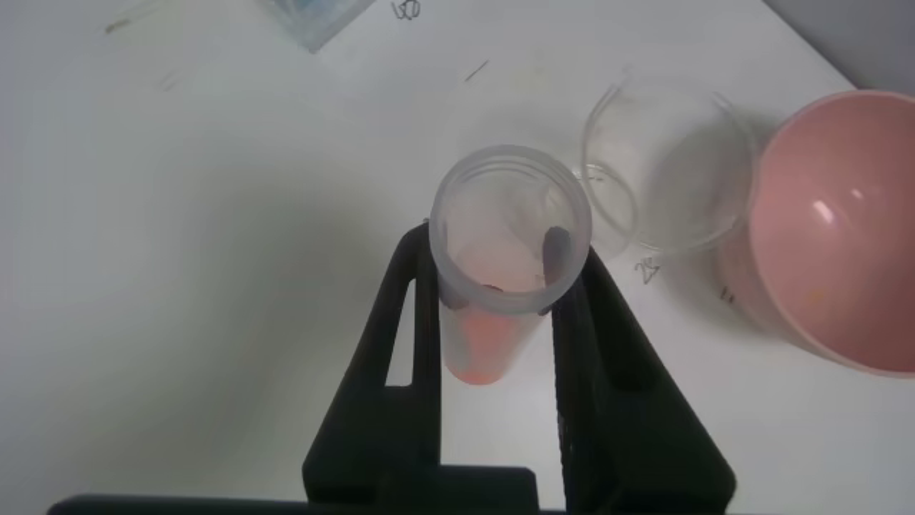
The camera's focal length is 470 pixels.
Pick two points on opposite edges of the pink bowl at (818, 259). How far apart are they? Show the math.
Real size ≈ 13.0 cm
Edge pixels: (817, 102), (817, 352)
Size in the image = 352 - 102 = 250 px
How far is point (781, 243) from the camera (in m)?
0.293
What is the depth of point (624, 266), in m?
0.299
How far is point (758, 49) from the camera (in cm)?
32.6
